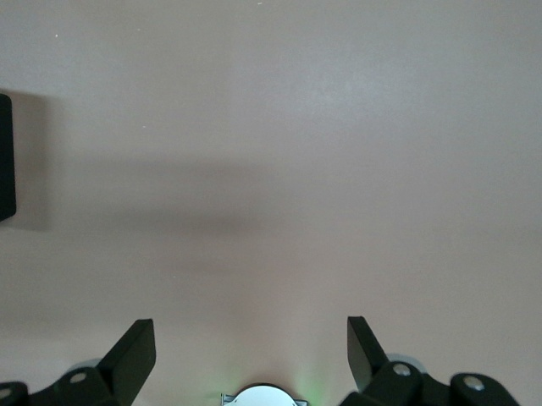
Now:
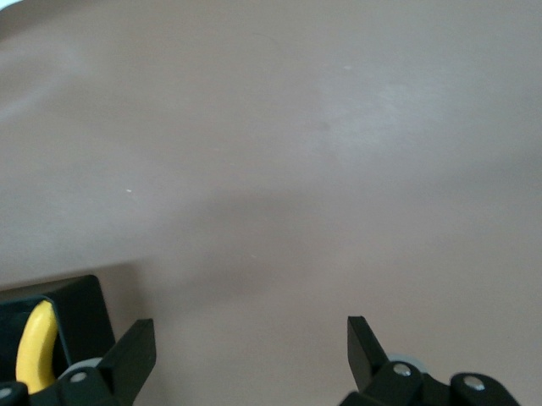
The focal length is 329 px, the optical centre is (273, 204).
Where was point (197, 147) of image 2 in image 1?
[126, 17]
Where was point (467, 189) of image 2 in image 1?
[316, 127]
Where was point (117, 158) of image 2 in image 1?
out of view
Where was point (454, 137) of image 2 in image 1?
[320, 84]
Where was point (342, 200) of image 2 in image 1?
[225, 102]
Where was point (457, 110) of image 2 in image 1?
[329, 64]
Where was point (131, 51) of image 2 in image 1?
out of view
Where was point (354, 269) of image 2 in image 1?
[218, 158]
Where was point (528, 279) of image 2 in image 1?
[335, 207]
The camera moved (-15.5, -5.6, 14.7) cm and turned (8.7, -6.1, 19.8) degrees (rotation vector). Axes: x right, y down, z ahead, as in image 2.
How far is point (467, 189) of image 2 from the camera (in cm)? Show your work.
In image 1: (316, 127)
Lens distortion: small
With the camera's turn undone = (316, 127) rotated by (-8.7, 6.1, -19.8) degrees = (330, 161)
Parallax in x = 330 − 467 = -137 px
Pixels from centre = 330 − 273 = 57 px
Depth = (focal length × move right − pixels from centre × move ahead) ÷ parallax = (329 × (-15.5) − 57 × 14.7) ÷ (-137) = (-5099.5 − 837.9) ÷ (-137) = -5937.4 ÷ (-137) = 43.3 cm
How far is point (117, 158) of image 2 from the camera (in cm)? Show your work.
In image 1: out of view, so can't triangulate
Depth ≈ 45.3 cm
